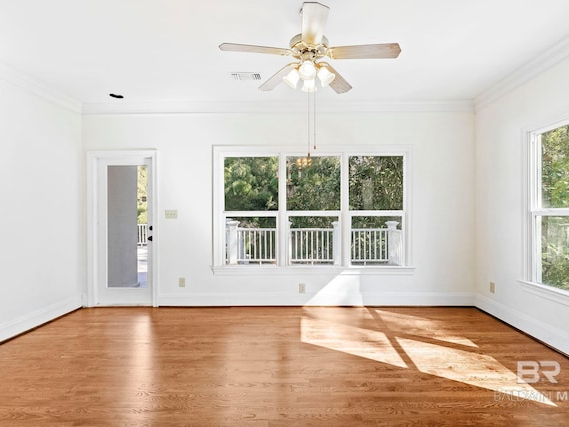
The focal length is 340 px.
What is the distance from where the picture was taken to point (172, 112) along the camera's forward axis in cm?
450

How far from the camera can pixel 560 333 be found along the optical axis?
2885 millimetres

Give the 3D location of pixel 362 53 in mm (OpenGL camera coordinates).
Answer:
(521, 1065, -2240)

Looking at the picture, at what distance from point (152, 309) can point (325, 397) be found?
296 centimetres

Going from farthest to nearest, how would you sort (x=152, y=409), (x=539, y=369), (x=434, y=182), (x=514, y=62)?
(x=434, y=182)
(x=514, y=62)
(x=539, y=369)
(x=152, y=409)

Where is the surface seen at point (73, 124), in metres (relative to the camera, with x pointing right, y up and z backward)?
(-2.69, 1.14, -4.43)

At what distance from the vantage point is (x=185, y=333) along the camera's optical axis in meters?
3.49

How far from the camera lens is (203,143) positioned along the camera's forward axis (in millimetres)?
4520

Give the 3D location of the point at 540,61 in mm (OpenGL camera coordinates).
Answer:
(2382, 1414, -3067)

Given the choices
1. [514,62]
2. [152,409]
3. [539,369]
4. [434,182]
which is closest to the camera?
[152,409]

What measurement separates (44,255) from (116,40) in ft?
8.37

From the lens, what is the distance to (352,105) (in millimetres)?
4380

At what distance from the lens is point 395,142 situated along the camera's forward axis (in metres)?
4.40

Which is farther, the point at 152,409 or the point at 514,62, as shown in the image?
the point at 514,62

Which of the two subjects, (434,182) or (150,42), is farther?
(434,182)

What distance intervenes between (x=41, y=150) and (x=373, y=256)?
415cm

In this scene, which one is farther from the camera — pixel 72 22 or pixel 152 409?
pixel 72 22

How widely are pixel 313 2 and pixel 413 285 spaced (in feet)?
11.5

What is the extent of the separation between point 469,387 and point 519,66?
3.04 m

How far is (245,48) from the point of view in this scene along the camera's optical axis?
2257mm

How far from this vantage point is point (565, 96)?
2842 millimetres

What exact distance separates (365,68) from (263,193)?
2.02 metres

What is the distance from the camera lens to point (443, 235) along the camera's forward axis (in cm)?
437
